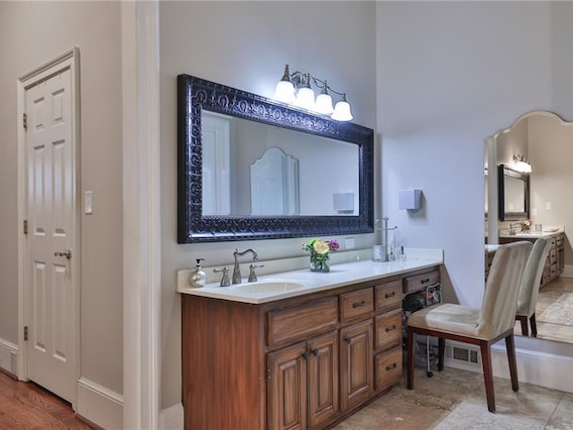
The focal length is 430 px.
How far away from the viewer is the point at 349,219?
3.26 metres

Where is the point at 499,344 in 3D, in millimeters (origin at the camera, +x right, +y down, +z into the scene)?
(1474, 895, 2977)

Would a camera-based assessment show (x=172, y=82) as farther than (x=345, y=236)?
No

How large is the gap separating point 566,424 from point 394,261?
54.2 inches

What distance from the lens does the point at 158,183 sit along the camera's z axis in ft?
6.63

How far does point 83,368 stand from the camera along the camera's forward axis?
2.37 meters

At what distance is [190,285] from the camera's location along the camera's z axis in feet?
6.93

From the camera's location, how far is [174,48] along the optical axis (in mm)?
2138

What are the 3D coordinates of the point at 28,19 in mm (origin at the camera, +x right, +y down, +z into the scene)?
(-1692, -1282, 2868)

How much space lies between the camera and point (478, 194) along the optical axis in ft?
10.2

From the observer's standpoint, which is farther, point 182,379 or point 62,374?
point 62,374

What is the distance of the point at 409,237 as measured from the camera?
3.43 meters

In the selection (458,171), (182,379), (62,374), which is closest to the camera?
(182,379)

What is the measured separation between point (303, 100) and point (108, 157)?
48.4 inches

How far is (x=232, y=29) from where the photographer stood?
8.03ft

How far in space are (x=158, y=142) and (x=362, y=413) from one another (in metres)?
1.79

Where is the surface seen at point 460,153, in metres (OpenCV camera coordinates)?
(1.28, -0.45, 3.18)

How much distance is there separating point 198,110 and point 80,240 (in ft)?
3.22

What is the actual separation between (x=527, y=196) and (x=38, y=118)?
323cm

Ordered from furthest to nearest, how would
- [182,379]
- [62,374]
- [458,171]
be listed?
1. [458,171]
2. [62,374]
3. [182,379]

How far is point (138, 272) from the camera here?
1966 millimetres

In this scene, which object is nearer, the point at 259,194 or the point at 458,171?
the point at 259,194

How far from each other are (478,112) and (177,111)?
2160 millimetres
